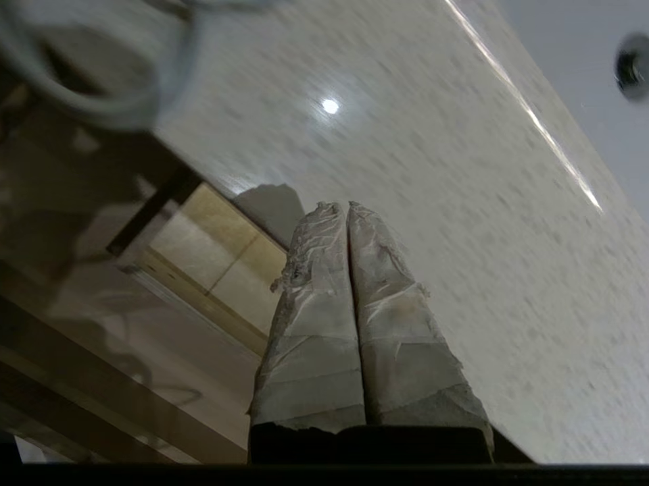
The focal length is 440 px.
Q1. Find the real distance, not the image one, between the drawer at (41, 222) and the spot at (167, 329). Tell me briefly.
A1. ~0.255 m

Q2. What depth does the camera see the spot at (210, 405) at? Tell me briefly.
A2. It's roughly 0.782 m from the lens.

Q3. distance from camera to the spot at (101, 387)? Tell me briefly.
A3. 0.655 m, roughly.

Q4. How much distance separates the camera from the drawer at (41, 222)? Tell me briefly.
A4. The depth is 0.630 m.

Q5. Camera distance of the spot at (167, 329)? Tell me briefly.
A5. I'd estimate 0.729 m.

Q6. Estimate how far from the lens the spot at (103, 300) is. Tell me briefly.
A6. 0.681 m from the camera.

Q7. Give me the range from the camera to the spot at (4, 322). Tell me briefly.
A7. That's 0.609 m.

